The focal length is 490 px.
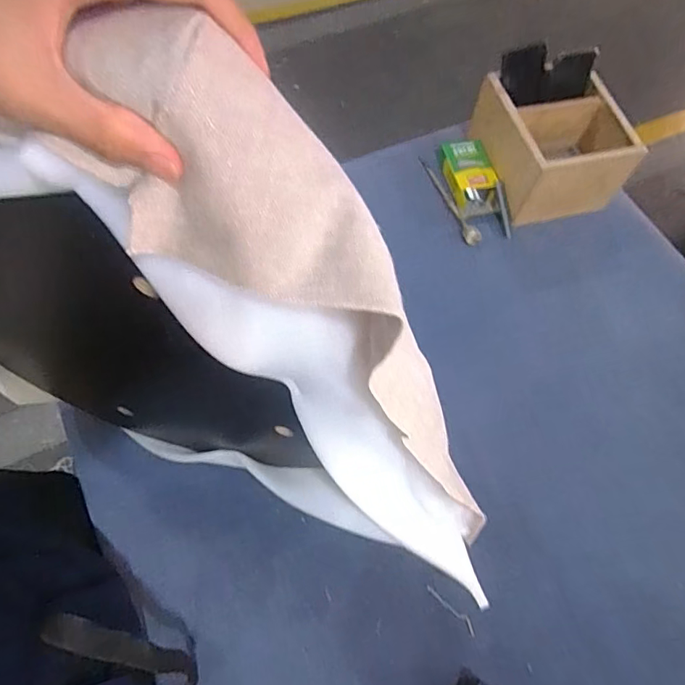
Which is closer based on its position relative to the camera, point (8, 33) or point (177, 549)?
point (8, 33)

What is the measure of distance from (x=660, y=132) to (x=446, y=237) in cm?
189.5

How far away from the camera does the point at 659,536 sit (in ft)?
2.053

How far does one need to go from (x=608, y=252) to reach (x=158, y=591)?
816 mm

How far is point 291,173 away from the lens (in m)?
0.232

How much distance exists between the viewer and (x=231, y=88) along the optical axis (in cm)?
20.6

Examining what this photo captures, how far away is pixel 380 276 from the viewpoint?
248mm

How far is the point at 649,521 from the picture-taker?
0.635 m

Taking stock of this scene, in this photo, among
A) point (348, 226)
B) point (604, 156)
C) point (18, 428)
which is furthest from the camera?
point (18, 428)

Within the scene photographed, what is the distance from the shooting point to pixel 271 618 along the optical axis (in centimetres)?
59.0

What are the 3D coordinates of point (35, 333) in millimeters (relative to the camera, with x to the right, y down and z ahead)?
(-334, -10, 546)

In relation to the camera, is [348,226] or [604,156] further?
[604,156]

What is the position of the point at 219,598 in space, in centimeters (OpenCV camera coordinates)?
(-14.9, 31.1, 60.1)

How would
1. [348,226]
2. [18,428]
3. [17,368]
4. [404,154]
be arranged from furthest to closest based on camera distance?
[18,428], [404,154], [17,368], [348,226]

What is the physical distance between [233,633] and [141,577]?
130mm

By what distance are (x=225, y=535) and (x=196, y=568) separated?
50mm

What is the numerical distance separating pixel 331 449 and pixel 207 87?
298 millimetres

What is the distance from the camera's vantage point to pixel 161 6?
8.09 inches

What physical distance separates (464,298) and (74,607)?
614mm

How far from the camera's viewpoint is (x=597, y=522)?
0.641 meters

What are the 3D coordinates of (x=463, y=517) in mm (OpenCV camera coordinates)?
(124, 179, 501)

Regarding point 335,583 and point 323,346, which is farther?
point 335,583

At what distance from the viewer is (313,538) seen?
636mm
